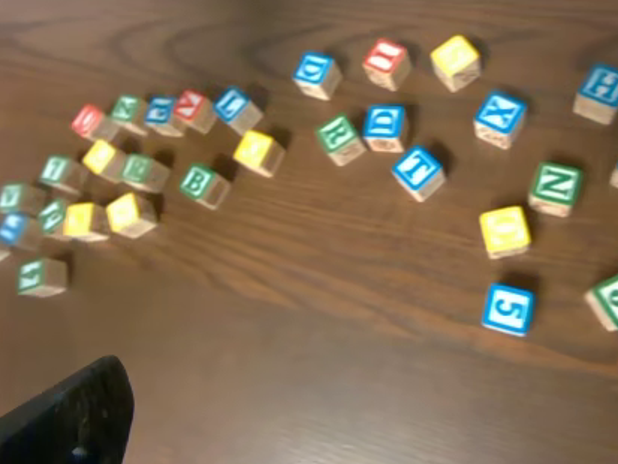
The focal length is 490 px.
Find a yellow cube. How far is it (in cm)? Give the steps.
Location: (506, 235)
Endpoints: (499, 208), (511, 255)
Span in the image = sqrt((511 - 499)**2 + (255 - 208)**2) = 49 px
Actual span ~ 3.5 cm
Depth = focal length * actual span / span in the image = 490 * 3.5 / 49 = 35.0 cm
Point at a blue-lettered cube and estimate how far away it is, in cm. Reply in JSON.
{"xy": [606, 87], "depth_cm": 37.2}
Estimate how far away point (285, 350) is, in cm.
41.1
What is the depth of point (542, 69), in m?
0.42
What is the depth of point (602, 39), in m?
0.42
